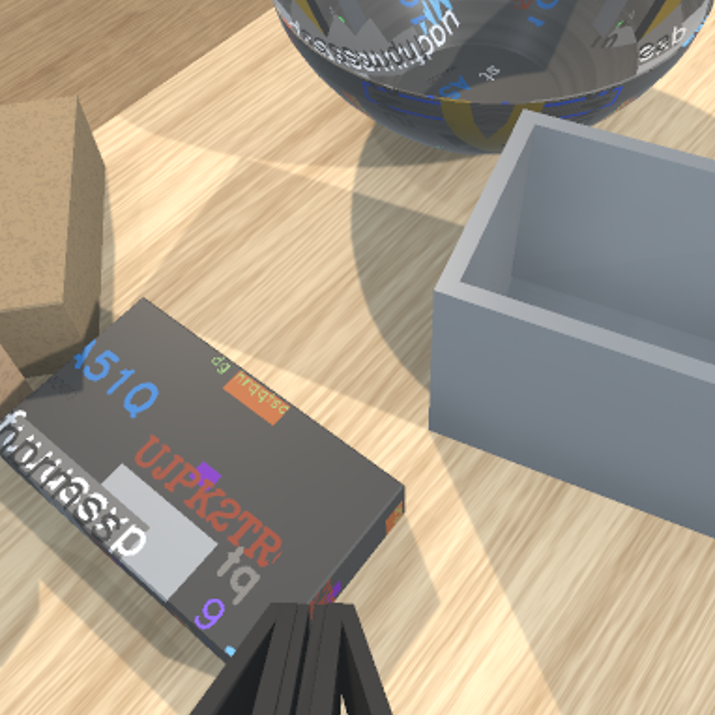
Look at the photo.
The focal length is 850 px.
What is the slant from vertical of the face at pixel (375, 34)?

44°.

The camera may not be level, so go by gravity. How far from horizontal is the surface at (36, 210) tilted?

0°.

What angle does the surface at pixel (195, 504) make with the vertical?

90°.

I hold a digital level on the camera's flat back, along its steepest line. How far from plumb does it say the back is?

58°.

